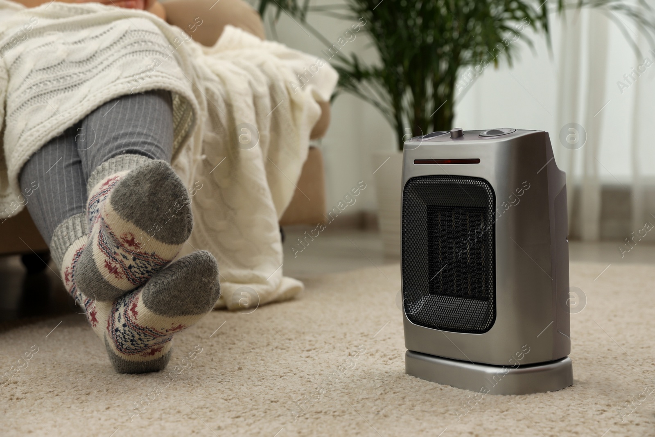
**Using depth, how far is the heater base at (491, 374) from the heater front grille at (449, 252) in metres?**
around 0.13 m

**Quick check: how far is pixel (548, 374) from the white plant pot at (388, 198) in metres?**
around 1.19 m

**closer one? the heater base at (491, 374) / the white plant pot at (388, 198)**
the heater base

